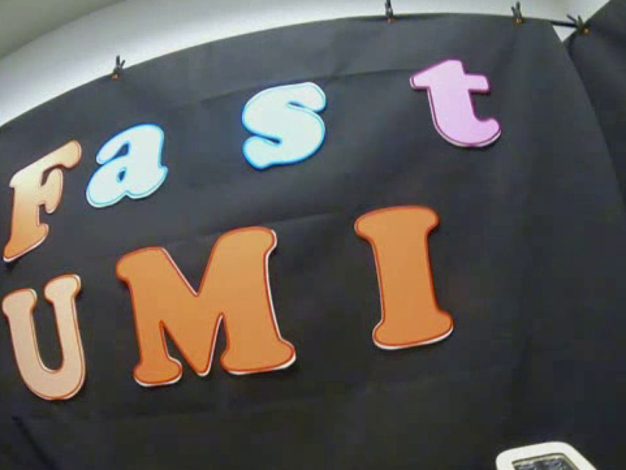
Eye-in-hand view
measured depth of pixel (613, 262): 751 millimetres
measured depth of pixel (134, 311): 790 millimetres
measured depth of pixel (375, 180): 848 millimetres
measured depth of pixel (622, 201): 815 millimetres
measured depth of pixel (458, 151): 872 millimetres
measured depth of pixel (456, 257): 804 millimetres
